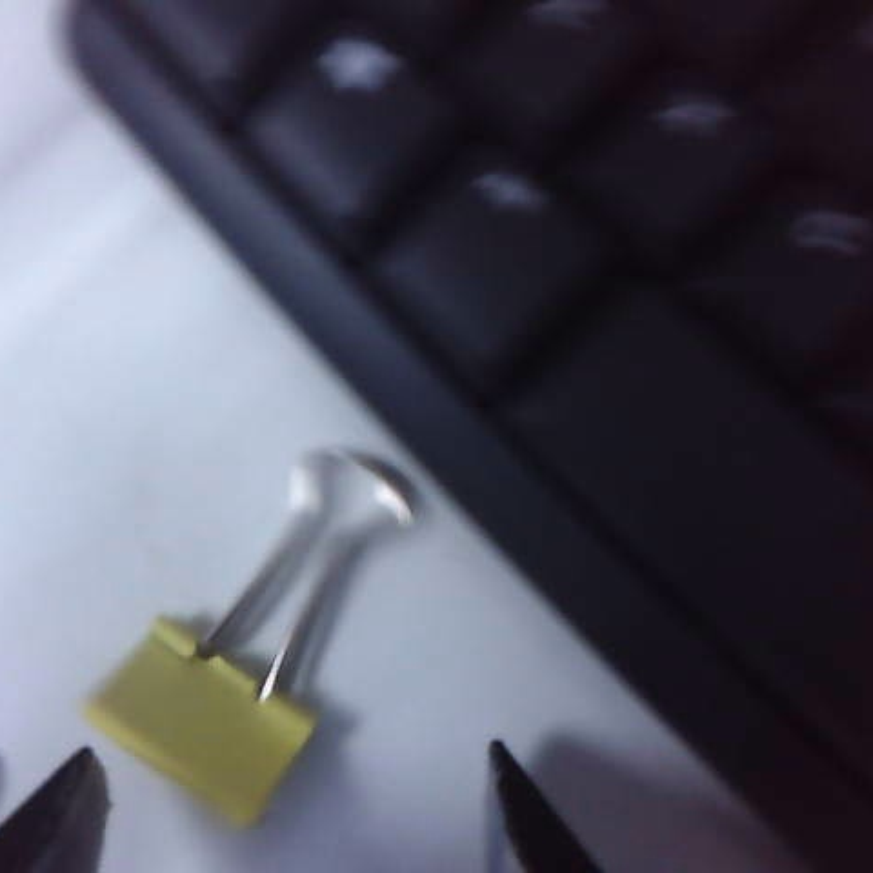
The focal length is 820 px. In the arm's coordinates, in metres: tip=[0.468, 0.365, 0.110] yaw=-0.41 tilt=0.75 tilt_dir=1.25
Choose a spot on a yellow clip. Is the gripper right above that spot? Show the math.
Yellow clip: at (208, 719)
Going straight down, the gripper lands at: (318, 736)
Error right in the image ≈ -0.014 m
Error up in the image ≈ 0.002 m
Image right, in the arm's axes = (cos(yaw), sin(yaw)) = (cos(-0.41), sin(-0.41)) = (0.917, -0.399)
Image up, in the arm's axes = (-sin(yaw), cos(yaw)) = (0.399, 0.917)
Move = error right × image right + error up × image up = -0.014 × (0.917, -0.399) + 0.002 × (0.399, 0.917) = (-0.012, 0.007) m
Goal = tip + move = (0.468, 0.365) + (-0.012, 0.007) = (0.456, 0.372) m
Distance to move = √((-0.012)² + 0.007²) = 0.014 m
Lined up (within 0.02 m)? 0.014 < 0.02, so yes
